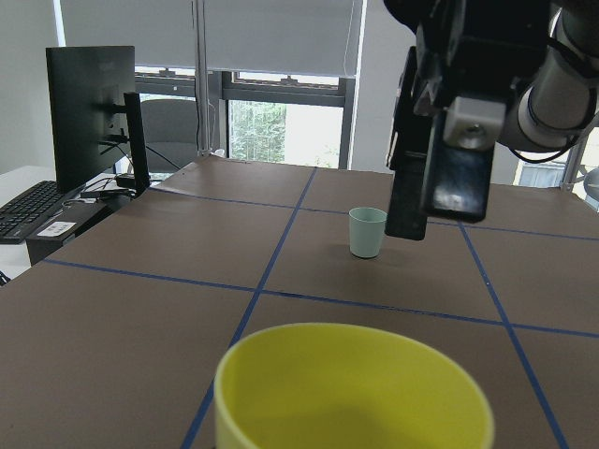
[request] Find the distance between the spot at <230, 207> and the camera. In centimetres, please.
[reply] Depth: 105.6 cm.
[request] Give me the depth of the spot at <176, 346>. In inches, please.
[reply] It's roughly 23.0 in from the lens.
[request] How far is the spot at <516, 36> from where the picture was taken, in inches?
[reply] Its depth is about 6.2 in.
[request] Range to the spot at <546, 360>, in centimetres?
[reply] Close to 60.5 cm.
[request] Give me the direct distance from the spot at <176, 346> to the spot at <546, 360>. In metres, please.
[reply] Somewhere around 0.511 m.
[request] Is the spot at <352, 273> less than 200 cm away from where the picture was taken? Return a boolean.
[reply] true
